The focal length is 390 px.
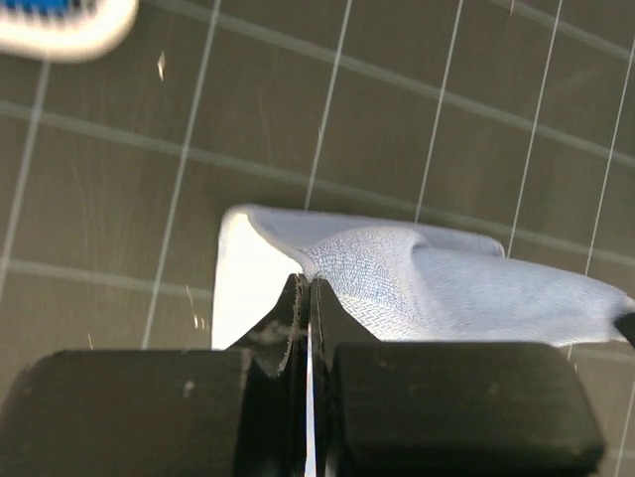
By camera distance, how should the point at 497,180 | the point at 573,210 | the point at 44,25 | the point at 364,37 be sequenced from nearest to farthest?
the point at 44,25, the point at 364,37, the point at 497,180, the point at 573,210

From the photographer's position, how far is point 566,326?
0.23 meters

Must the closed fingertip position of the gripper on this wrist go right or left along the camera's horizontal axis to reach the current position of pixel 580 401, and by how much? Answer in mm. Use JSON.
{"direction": "right", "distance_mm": 25}

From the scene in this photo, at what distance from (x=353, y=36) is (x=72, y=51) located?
21.8 cm

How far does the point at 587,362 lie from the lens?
16.59 inches

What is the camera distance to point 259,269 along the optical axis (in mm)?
294

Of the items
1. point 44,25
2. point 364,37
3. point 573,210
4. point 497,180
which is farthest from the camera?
point 573,210

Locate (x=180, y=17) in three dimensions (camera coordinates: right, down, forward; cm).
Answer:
(-10.7, -17.2, 29.8)

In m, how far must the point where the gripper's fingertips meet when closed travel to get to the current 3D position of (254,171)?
0.19

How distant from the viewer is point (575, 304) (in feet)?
0.76

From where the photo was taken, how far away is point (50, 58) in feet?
0.91

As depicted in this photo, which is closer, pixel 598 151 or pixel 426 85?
pixel 426 85

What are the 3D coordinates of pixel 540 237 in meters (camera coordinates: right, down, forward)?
(0.227, -0.004, 0.396)

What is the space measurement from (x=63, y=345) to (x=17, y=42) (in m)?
0.22

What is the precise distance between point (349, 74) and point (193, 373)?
13.47 inches

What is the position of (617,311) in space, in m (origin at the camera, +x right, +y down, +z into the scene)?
(0.176, 0.042, 0.226)

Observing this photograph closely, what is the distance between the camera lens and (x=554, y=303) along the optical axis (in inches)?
9.18

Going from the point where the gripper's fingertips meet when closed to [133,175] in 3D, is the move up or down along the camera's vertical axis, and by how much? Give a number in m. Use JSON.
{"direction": "up", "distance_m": 0.068}

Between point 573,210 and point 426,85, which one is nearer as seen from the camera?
point 426,85

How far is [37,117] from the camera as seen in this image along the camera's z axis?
277 mm

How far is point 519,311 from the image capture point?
233 millimetres

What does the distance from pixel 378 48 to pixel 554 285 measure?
0.24m

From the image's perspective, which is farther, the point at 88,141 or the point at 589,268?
the point at 589,268

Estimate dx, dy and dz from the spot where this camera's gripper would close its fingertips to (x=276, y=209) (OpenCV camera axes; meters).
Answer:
(-0.031, -0.044, 0.173)

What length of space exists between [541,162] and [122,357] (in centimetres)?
44.2

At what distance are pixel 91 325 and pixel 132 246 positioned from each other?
66mm

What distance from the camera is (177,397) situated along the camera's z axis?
0.03 metres
